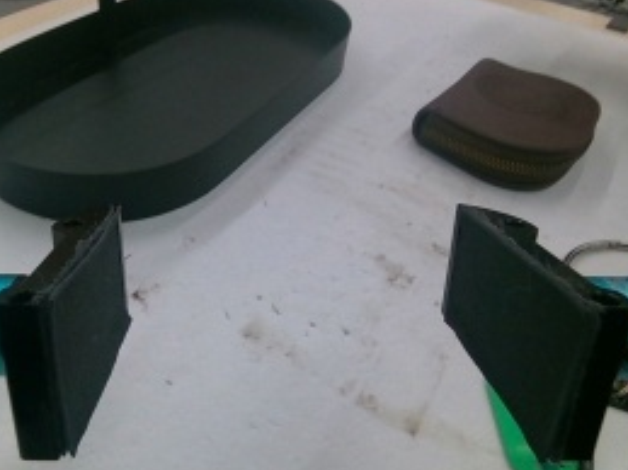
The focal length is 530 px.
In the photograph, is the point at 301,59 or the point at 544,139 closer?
the point at 544,139

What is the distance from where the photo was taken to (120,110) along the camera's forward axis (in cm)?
31.4

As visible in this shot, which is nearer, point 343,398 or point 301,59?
point 343,398

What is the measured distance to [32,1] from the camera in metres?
1.87

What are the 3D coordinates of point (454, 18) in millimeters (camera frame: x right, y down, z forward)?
(126, -199, 503)

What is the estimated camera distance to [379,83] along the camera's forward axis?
1.273 ft

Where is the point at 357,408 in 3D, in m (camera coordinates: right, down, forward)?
(0.015, 0.064, 0.197)

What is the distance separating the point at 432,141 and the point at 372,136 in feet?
0.12

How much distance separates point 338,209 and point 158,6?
0.788ft

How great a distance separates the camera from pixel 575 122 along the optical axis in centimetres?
32.4

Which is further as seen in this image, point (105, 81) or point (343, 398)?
point (105, 81)

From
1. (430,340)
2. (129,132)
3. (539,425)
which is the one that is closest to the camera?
(539,425)

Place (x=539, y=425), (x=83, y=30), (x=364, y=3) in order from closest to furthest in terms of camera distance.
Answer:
(x=539, y=425), (x=83, y=30), (x=364, y=3)

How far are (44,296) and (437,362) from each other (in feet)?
0.59

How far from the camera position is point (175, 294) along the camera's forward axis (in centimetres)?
22.0

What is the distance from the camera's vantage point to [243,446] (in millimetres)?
178

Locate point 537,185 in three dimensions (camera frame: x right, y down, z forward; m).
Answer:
(0.122, -0.028, 0.313)

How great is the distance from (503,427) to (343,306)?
0.07 m

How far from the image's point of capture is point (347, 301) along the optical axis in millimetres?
234

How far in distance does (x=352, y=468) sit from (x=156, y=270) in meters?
0.12

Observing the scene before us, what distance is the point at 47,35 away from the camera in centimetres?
30.8

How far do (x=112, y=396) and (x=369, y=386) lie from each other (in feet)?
0.32

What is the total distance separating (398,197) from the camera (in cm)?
29.4
